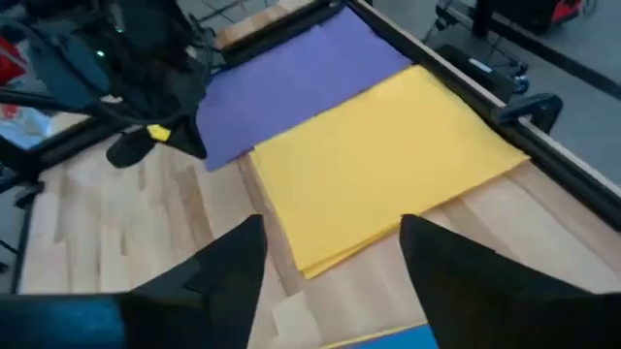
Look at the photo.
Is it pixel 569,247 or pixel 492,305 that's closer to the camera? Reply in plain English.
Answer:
Pixel 492,305, I think.
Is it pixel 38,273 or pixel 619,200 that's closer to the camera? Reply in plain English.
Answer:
Pixel 619,200, I think.
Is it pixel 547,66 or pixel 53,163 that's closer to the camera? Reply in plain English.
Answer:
Pixel 53,163, I think.
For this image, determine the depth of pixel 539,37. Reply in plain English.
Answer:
It's roughly 154.2 centimetres from the lens.
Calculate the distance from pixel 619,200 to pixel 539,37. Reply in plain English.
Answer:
It's about 162.7 centimetres.
